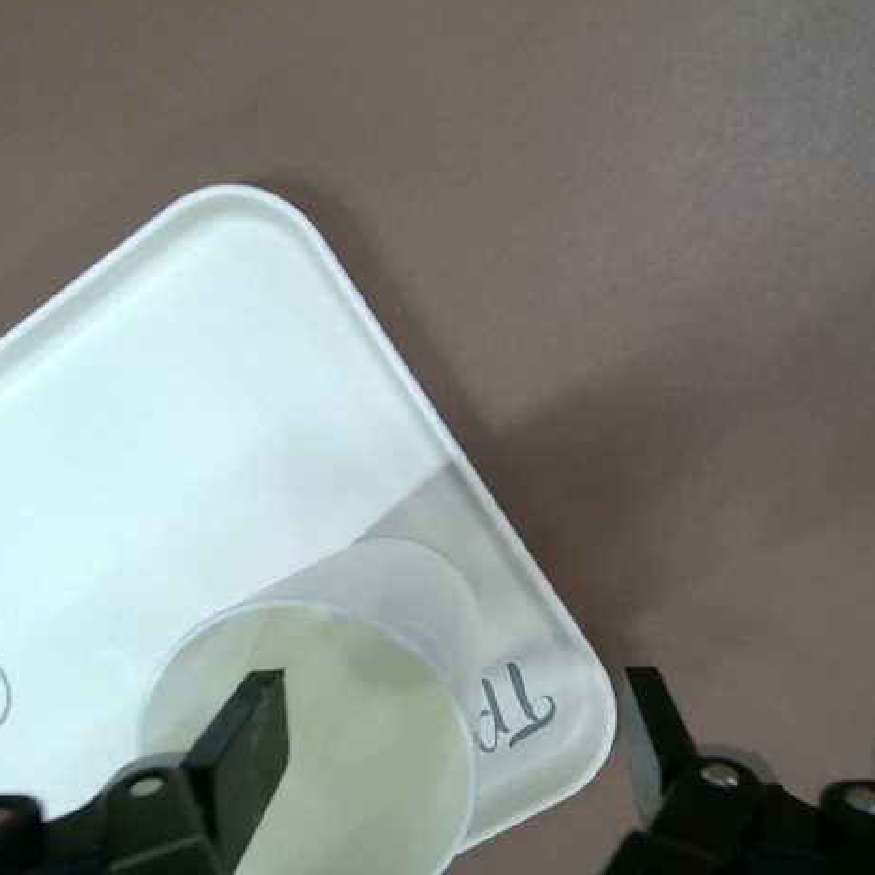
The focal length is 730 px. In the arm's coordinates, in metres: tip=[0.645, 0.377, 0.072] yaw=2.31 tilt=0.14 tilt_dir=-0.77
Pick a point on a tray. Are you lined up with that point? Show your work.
Tray: at (204, 417)
Spot straight below the gripper: (467, 659)
Gap right in the picture ~ -0.091 m
Gap up in the picture ~ 0.056 m
Picture right, in the arm's axes = (cos(yaw), sin(yaw)) = (cos(2.31), sin(2.31)) = (-0.674, 0.739)
Picture up, in the arm's axes = (-sin(yaw), cos(yaw)) = (-0.739, -0.674)
Move = gap right * picture right + gap up * picture up = -0.091 * (-0.674, 0.739) + 0.056 * (-0.739, -0.674) = (0.020, -0.105) m
New position = tip + move = (0.645, 0.377) + (0.020, -0.105) = (0.665, 0.272) m
Distance to move = sqrt(0.020**2 + (-0.105)**2) = 0.107 m
Lined up (within 0.02 m)? 0.107 >= 0.02, so no
